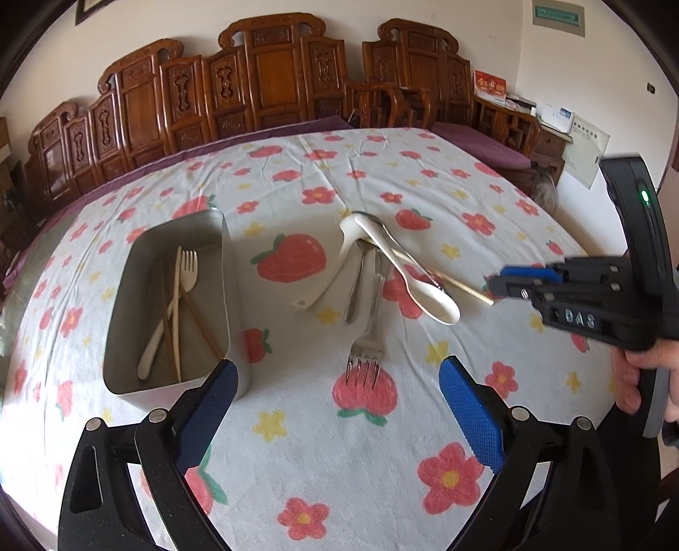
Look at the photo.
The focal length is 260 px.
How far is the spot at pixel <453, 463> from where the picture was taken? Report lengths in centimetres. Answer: 14.9 centimetres
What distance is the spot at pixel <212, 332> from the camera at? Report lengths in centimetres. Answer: 22.4 centimetres
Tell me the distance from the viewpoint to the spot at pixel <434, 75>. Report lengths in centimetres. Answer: 103.6 centimetres
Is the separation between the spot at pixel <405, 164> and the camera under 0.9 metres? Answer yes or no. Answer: yes
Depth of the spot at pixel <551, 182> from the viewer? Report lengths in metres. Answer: 1.186 metres
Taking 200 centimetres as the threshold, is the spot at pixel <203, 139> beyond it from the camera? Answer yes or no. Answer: no
